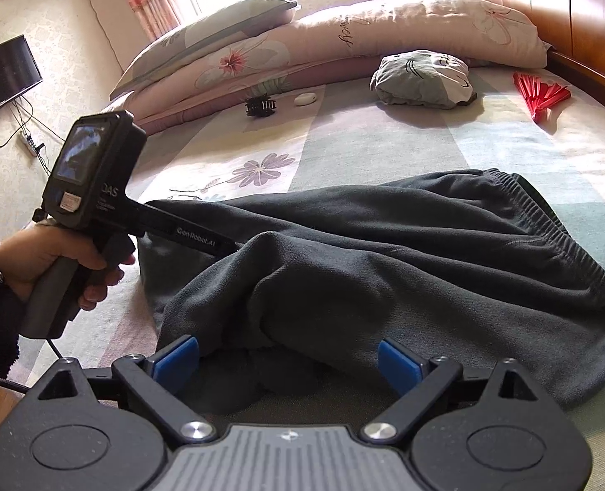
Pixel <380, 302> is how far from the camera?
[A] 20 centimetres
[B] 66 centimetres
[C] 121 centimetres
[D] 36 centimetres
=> [A]
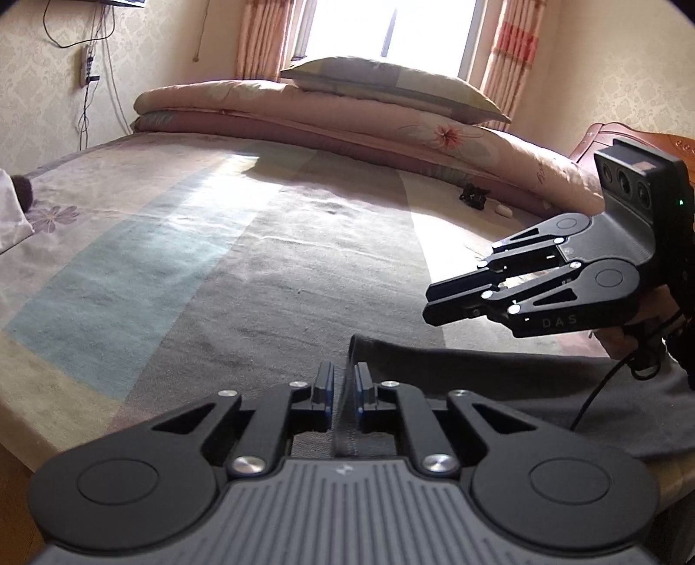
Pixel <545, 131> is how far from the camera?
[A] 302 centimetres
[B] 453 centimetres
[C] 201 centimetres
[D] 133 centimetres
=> [C]
